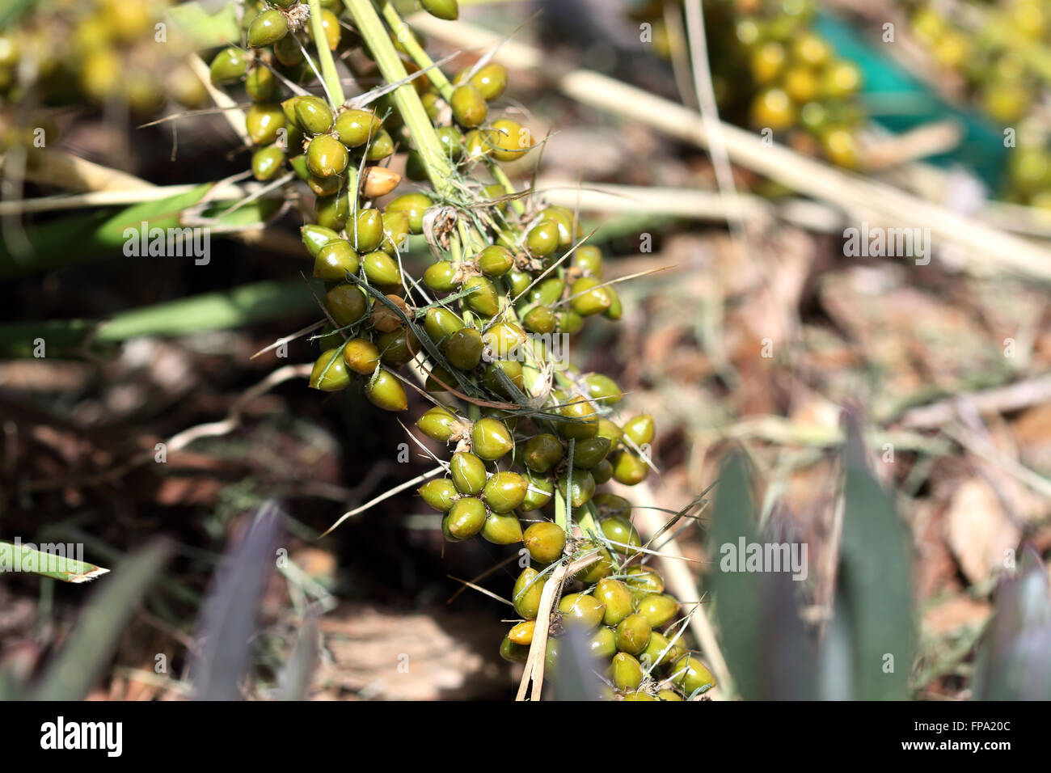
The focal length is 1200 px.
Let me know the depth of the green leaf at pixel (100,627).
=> 237 millimeters
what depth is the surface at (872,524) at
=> 247 millimeters
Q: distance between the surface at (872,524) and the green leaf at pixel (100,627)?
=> 156 millimeters
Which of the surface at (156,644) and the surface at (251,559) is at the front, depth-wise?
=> the surface at (251,559)
